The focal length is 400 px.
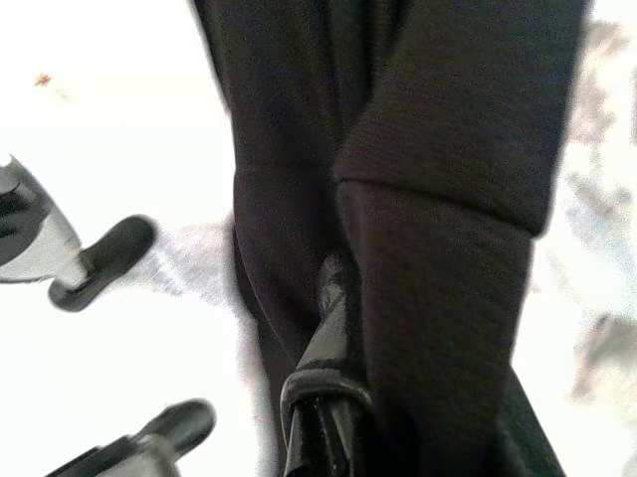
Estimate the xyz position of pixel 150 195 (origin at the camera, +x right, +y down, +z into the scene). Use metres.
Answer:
(-0.291, -0.067, 0.680)

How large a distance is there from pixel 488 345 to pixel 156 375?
668mm

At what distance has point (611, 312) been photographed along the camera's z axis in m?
0.793

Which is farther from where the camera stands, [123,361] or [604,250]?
[604,250]

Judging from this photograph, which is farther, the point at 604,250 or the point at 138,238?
the point at 604,250

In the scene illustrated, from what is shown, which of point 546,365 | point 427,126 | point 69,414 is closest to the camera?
point 427,126

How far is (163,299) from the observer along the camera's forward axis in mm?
654

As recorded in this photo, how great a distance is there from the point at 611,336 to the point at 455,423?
0.922m

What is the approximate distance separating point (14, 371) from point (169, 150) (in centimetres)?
42.0

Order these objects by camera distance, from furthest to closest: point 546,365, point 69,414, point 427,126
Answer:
point 546,365 > point 69,414 > point 427,126

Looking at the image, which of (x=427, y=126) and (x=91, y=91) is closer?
(x=427, y=126)

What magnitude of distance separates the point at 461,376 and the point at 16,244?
466 mm

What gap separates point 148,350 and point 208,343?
0.094 metres

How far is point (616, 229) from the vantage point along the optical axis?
0.829 meters

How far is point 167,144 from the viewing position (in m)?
0.699

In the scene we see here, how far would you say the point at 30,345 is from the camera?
2.006 feet

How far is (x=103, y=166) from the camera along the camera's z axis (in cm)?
67.5

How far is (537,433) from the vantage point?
6.8 cm

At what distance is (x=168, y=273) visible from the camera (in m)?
0.662

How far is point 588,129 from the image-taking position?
34.14 inches

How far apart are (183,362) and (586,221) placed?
32.65 inches

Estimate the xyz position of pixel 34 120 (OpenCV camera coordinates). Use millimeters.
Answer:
(-484, -193, 668)

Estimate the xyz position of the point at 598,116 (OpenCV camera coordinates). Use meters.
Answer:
(0.617, -0.261, 0.878)
